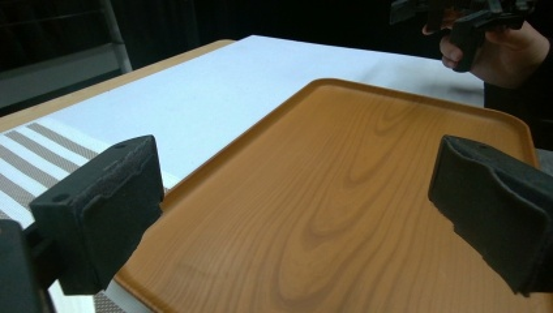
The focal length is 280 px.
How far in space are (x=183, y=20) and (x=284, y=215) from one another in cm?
169.7

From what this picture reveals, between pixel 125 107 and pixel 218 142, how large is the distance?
16.9cm

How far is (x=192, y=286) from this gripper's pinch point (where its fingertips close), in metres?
0.120

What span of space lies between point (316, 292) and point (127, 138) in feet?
0.891

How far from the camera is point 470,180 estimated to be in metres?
0.073

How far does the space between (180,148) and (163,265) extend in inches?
5.95

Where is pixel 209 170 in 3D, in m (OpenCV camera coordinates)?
(-0.063, 0.013, 0.267)

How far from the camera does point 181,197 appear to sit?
0.787 feet

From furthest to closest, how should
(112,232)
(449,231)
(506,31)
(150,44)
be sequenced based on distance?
(150,44)
(506,31)
(449,231)
(112,232)

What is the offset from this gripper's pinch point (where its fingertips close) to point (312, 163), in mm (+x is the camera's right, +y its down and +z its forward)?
(26, 5, 173)

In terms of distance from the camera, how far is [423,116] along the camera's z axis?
362 mm

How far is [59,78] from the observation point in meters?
1.368

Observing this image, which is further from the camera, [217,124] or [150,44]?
[150,44]

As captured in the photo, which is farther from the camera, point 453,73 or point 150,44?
point 150,44

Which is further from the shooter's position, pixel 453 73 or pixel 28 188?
pixel 453 73

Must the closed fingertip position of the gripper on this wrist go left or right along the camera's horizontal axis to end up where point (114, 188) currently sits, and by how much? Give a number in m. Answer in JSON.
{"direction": "left", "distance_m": 0.048}

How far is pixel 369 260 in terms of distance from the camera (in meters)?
0.194

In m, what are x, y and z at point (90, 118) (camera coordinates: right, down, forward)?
(-0.244, -0.051, 0.369)

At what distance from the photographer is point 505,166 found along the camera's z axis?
0.067 m

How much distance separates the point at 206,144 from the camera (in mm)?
318

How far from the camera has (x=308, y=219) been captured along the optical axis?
22.3cm

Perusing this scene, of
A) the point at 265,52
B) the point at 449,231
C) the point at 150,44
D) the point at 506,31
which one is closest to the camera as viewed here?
the point at 449,231

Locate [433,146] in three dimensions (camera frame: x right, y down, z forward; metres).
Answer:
(0.172, -0.011, 0.309)

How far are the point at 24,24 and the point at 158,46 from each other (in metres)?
0.572

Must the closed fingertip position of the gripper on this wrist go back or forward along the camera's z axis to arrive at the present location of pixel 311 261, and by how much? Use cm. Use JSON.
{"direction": "forward", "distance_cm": 8.1}

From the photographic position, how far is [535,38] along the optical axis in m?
0.332

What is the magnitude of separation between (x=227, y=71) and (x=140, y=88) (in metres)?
0.150
